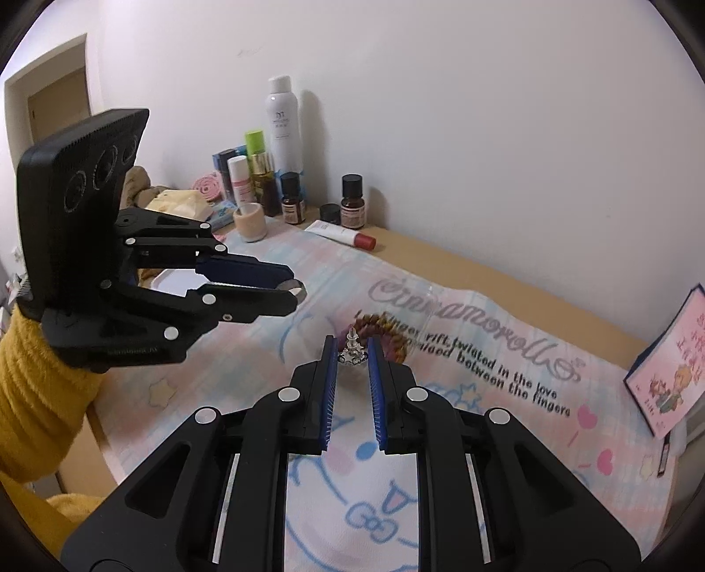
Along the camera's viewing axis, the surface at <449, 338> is 9.9in out.
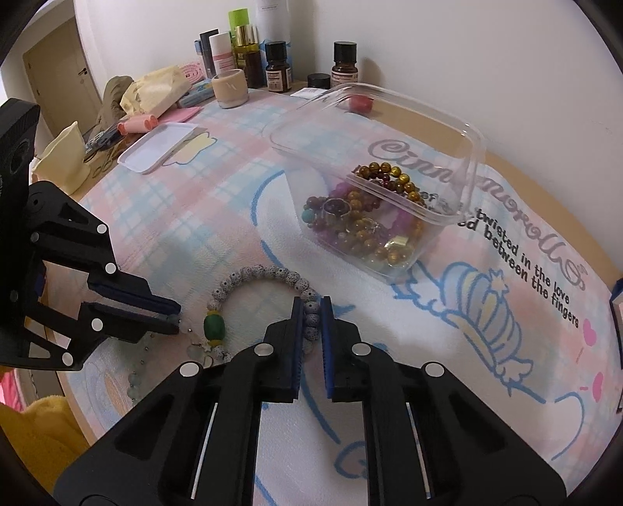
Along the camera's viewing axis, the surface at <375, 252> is 4.9in out.
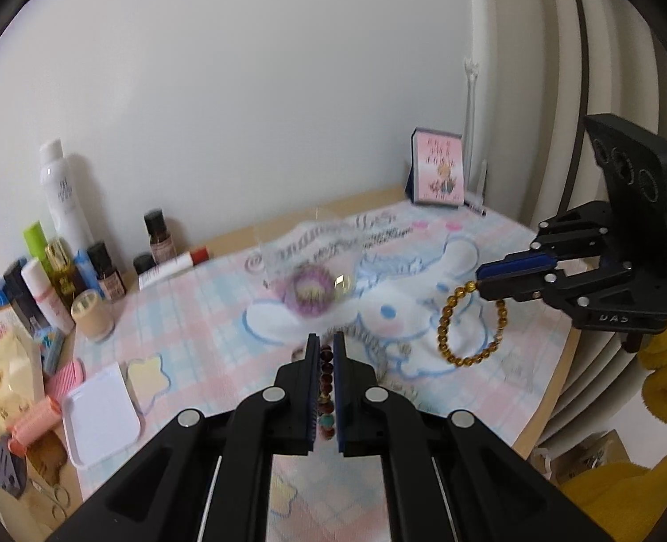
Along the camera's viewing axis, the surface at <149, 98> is 10.2in out.
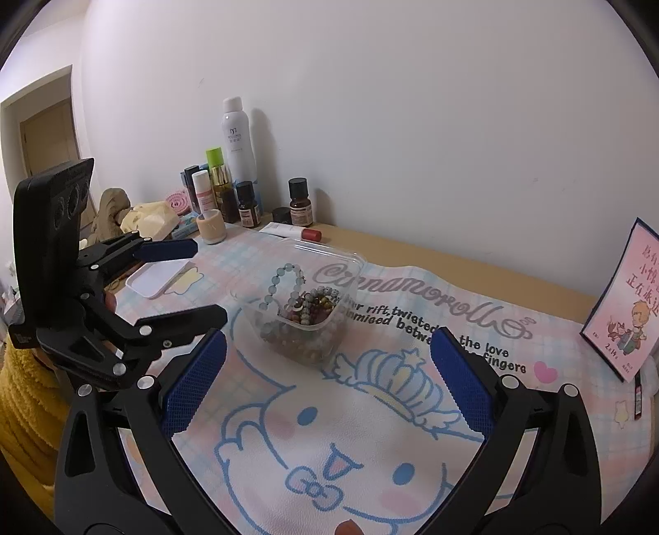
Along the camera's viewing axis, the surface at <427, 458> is 5.2in out.
